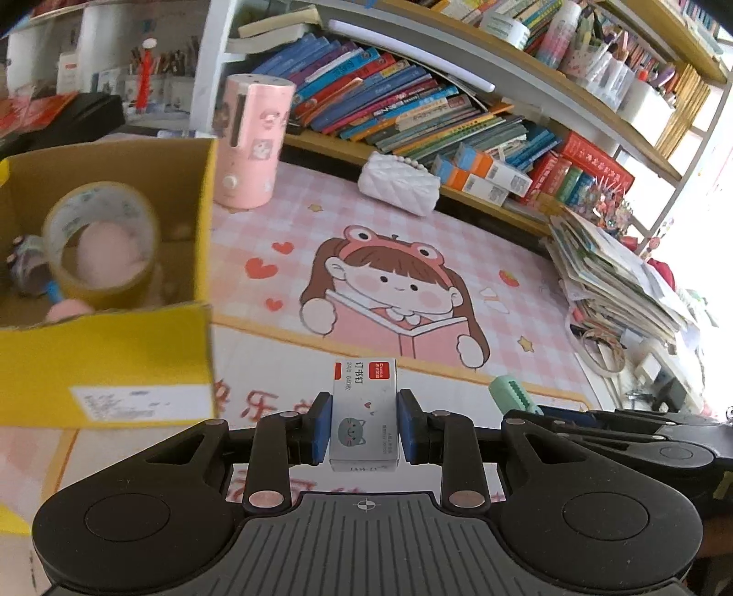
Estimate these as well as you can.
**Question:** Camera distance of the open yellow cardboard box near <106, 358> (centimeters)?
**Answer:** 13.0

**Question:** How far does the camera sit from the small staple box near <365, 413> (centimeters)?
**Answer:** 13.2

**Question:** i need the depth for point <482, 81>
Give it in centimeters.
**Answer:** 47.0

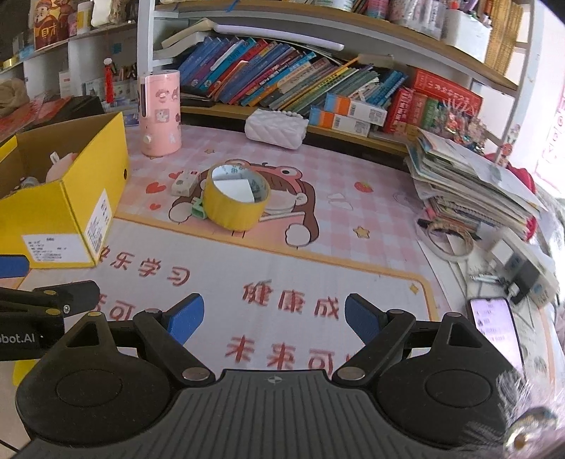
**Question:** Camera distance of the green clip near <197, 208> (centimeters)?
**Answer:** 33.1

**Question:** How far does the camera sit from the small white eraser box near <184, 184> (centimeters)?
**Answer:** 36.9

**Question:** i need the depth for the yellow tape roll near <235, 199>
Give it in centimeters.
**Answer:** 32.1

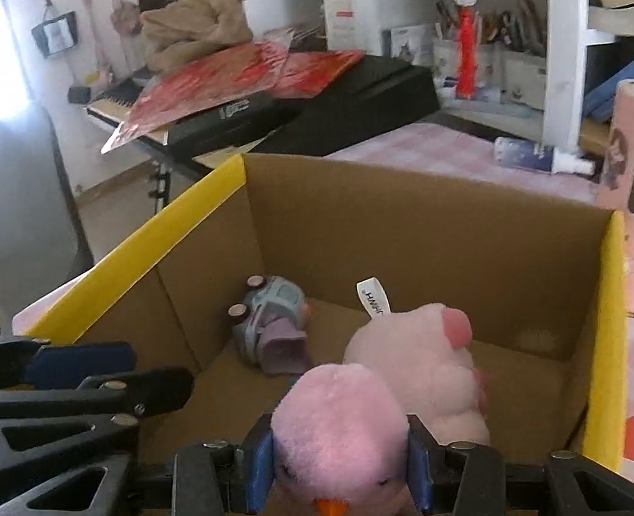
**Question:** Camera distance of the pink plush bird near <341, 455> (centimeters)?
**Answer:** 10.7

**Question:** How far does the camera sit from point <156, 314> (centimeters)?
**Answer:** 25.3

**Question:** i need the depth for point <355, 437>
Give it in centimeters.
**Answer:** 10.9

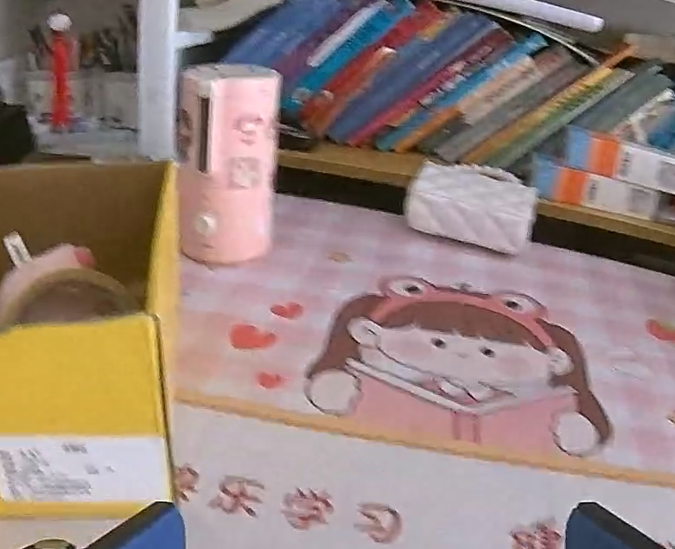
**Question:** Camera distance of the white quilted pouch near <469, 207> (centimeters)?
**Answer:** 60.5

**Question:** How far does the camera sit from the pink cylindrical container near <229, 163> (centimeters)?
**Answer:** 51.2

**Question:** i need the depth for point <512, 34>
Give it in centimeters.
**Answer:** 67.4

